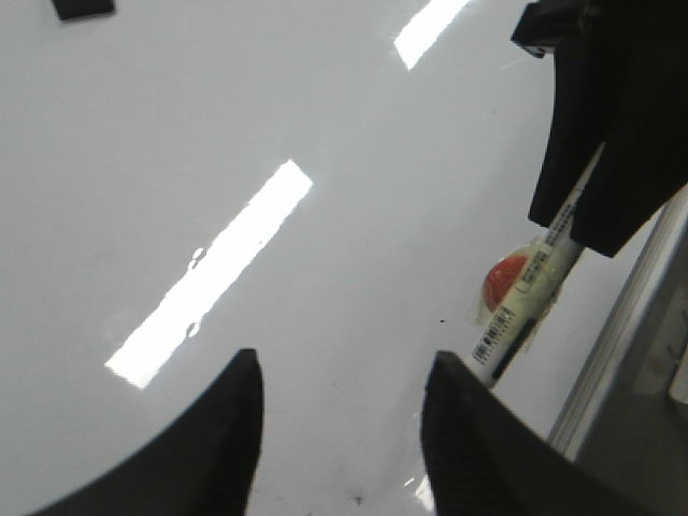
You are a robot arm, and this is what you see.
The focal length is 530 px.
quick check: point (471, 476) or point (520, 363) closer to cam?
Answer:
point (471, 476)
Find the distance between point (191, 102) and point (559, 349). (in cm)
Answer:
approx. 33.3 cm
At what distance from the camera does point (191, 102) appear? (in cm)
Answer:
approx. 43.7 cm
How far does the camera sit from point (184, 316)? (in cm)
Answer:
approx. 34.0 cm
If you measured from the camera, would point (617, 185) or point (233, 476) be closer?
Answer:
point (233, 476)
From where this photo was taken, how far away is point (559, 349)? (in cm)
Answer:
approx. 33.4 cm
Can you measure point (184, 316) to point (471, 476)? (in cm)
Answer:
approx. 28.6 cm
